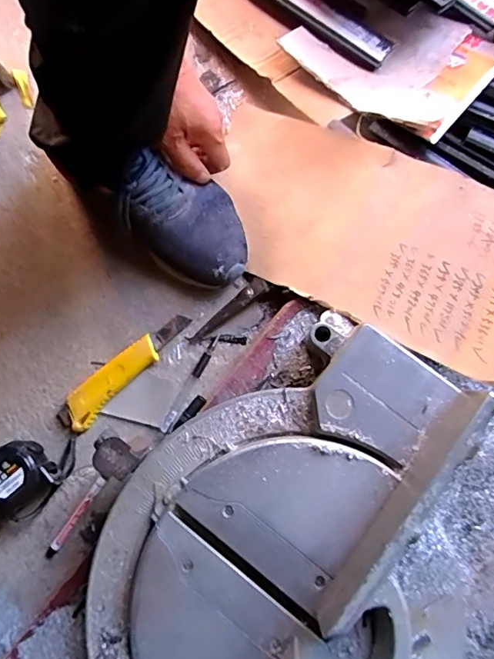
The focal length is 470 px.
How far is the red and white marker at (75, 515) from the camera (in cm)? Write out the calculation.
Opposite edges: (102, 477), (47, 558)
Real size across the view ≈ 10.6 cm
Size in pixels = sqrt((102 - 47)^2 + (558 - 477)^2) = 98 px
Depth = focal length * real size / size in pixels = 470 * 10.6 / 98 = 50.8 cm
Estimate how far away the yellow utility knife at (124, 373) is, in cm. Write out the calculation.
Opposite edges: (66, 427), (180, 315)
Real size across the view ≈ 18.0 cm
Size in pixels = sqrt((180 - 66)^2 + (427 - 315)^2) = 160 px
Depth = focal length * real size / size in pixels = 470 * 18.0 / 160 = 52.9 cm
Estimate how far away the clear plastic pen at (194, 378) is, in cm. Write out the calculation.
Opposite edges: (218, 338), (164, 431)
Real size across the view ≈ 12.3 cm
Size in pixels = sqrt((218 - 164)^2 + (431 - 338)^2) = 108 px
Depth = focal length * real size / size in pixels = 470 * 12.3 / 108 = 53.5 cm
